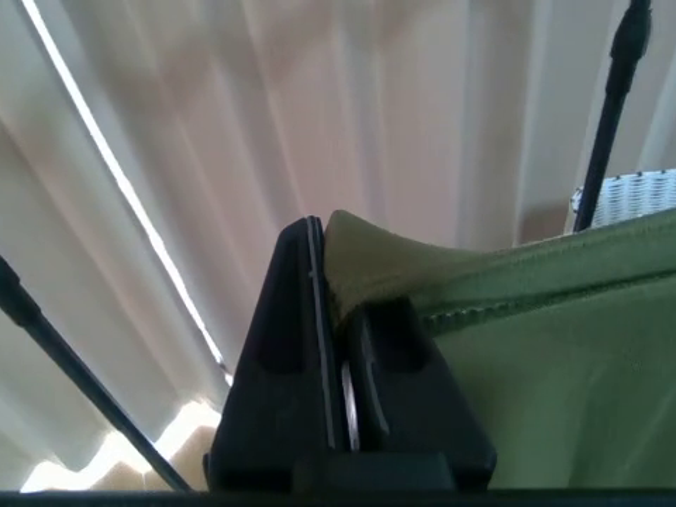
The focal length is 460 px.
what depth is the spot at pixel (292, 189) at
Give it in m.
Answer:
0.843 meters
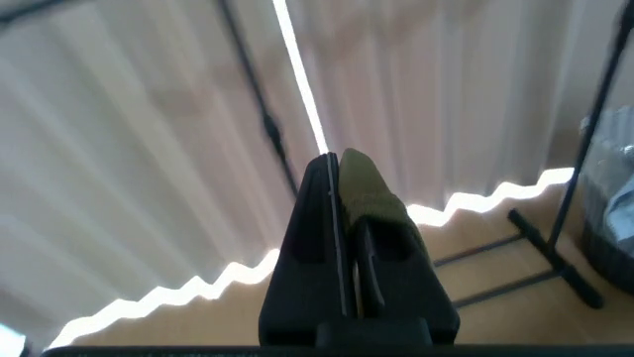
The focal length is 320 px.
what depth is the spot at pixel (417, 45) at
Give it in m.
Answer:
0.856 meters
